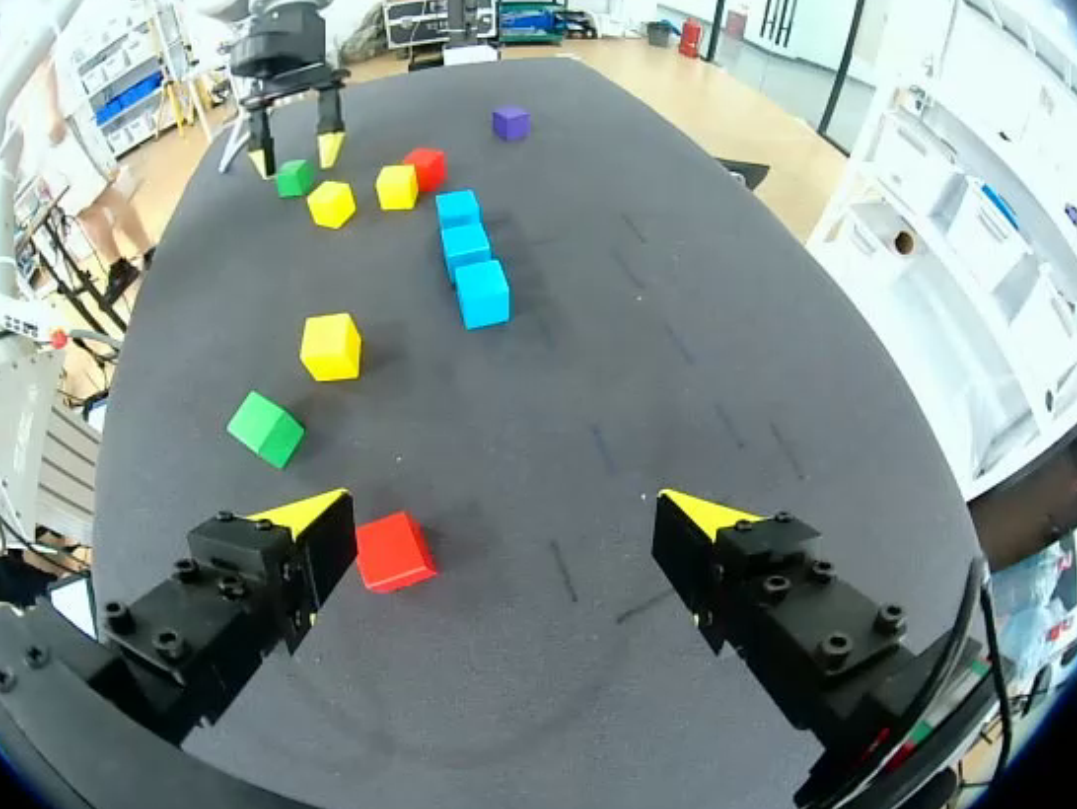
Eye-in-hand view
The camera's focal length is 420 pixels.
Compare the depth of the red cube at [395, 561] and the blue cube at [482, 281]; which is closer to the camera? The red cube.
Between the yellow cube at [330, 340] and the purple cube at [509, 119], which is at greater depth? The purple cube.
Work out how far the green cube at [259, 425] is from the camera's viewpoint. 0.20 m.
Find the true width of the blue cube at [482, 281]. 0.03 m.
